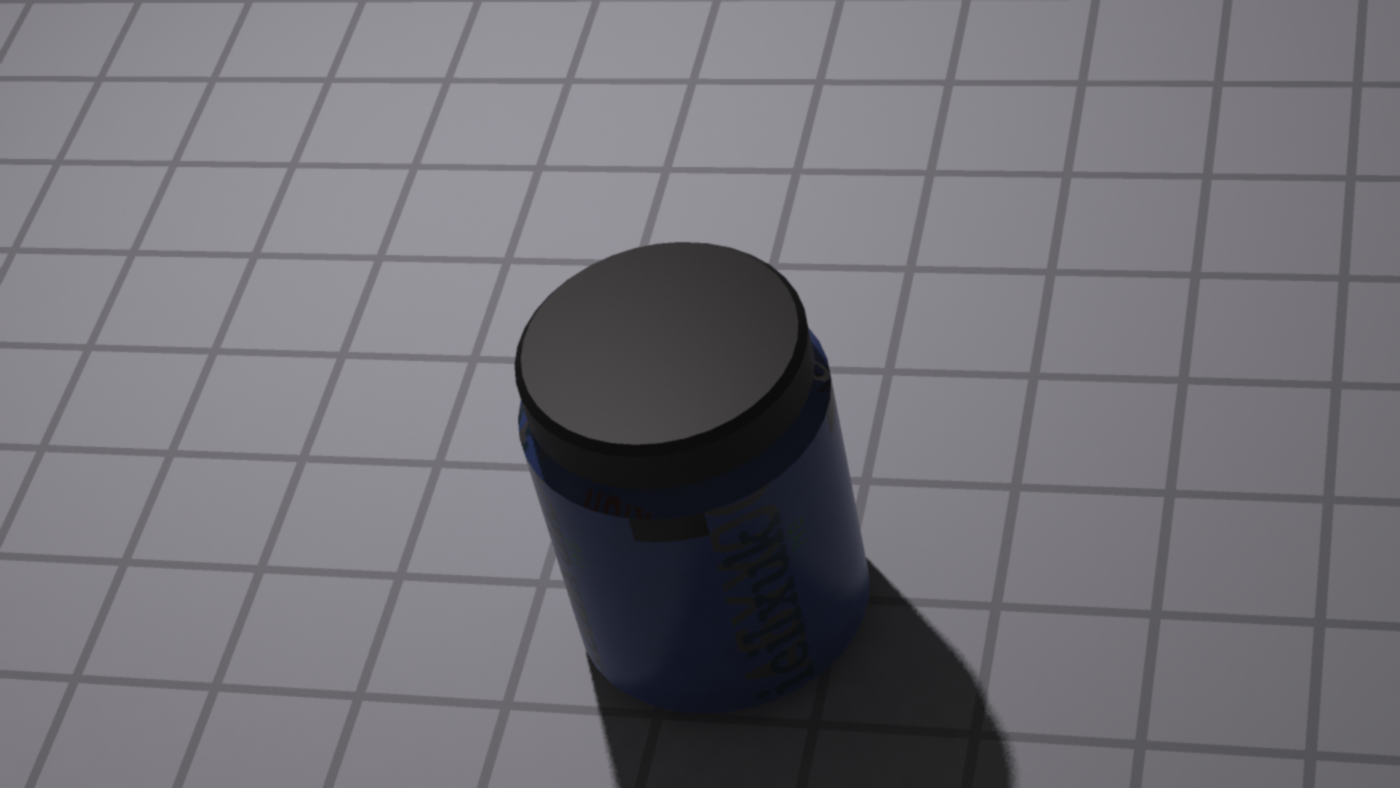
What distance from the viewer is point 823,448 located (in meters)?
0.671

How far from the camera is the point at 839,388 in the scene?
78.4 cm

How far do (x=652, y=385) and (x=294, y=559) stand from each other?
160mm

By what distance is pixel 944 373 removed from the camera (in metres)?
0.781

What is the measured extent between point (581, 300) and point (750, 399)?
0.055 metres

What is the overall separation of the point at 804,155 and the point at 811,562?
0.659 ft

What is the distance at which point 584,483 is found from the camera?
66.1 cm

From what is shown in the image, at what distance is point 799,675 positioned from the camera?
70.5cm

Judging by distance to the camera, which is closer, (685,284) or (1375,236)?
(685,284)

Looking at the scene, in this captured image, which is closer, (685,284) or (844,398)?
(685,284)

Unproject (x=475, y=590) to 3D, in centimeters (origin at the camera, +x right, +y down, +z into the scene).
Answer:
(-5.9, 5.2, 75.6)

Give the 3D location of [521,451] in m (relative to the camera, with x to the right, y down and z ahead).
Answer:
(-0.049, 0.016, 0.788)

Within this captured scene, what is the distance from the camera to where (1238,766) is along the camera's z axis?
67.8 cm

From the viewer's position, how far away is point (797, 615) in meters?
0.691

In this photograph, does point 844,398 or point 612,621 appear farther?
point 844,398

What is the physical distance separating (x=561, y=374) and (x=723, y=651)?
3.17 inches

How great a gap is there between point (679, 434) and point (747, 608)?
57 mm

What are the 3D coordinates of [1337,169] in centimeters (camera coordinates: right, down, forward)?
(17.9, -6.3, 81.0)

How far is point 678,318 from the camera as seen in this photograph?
670mm

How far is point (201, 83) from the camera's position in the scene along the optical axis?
3.030 feet

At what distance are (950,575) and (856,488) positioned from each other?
4.0 cm
